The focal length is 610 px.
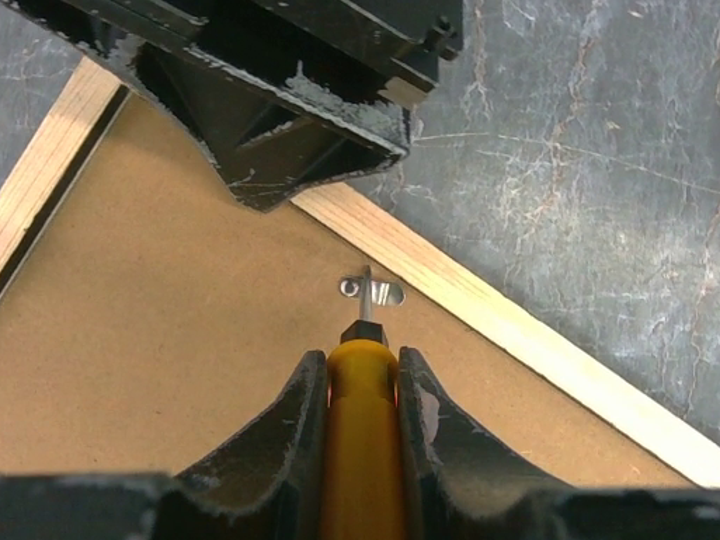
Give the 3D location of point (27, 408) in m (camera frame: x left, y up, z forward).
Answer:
(0.120, -0.050, 0.219)

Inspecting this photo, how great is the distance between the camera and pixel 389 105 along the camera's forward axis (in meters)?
0.140

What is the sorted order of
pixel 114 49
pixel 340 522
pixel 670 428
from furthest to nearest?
pixel 670 428 > pixel 114 49 > pixel 340 522

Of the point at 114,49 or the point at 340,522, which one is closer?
the point at 340,522

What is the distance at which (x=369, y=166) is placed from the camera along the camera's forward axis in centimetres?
14.7

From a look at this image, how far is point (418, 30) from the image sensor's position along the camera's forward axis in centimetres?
11.5

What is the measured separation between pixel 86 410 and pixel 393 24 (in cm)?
17.7

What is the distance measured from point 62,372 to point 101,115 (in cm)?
9.1

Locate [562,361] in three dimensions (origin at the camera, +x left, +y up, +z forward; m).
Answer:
(-0.068, -0.031, 0.201)

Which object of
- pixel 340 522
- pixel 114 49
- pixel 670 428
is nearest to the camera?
pixel 340 522

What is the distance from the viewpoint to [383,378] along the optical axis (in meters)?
0.128

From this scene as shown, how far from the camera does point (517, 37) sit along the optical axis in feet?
0.709

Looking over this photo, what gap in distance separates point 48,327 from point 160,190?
0.210 ft

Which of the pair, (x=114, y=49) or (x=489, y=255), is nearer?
(x=114, y=49)

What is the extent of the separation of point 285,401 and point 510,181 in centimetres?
14.1

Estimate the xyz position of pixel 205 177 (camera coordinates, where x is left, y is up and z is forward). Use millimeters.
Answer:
(53, 32, 213)

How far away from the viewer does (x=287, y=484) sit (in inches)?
2.81

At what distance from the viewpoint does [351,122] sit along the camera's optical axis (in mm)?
131

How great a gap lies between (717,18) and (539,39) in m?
0.063

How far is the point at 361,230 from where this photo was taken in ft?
0.671

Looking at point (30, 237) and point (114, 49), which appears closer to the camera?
point (114, 49)

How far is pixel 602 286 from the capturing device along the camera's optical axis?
0.218 metres

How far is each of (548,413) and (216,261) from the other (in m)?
0.128
